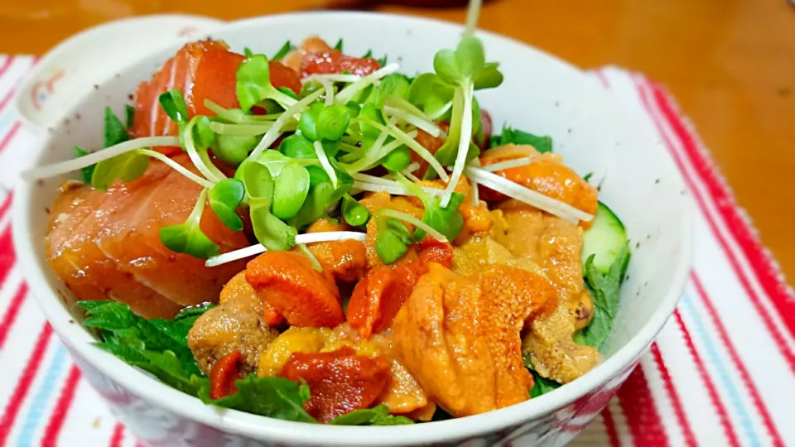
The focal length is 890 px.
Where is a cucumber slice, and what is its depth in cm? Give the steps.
Pixel: (604, 238)
Edge pixels: (599, 271), (609, 208)
Apparent size = sqrt((609 - 599)^2 + (271 - 208)^2) = 64 px
Physical size: about 1.6 cm
Depth = focal length * physical size / apparent size = 890 * 1.6 / 64 = 22.2 cm
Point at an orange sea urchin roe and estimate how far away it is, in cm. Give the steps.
Pixel: (338, 381)
Edge pixels: (281, 375), (386, 382)
Apparent size = sqrt((386 - 281)^2 + (382 - 375)^2) = 105 px
Physical size: about 2.0 cm
Depth = focal length * physical size / apparent size = 890 * 2.0 / 105 = 17.0 cm
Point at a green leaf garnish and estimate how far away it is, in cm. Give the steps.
Pixel: (146, 343)
Edge pixels: (79, 301), (206, 379)
Apparent size = sqrt((206 - 79)^2 + (379 - 301)^2) = 149 px
Physical size: about 3.2 cm
Depth = focal length * physical size / apparent size = 890 * 3.2 / 149 = 19.1 cm
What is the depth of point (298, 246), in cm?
19.4
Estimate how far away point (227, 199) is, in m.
0.19
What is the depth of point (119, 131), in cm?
23.5
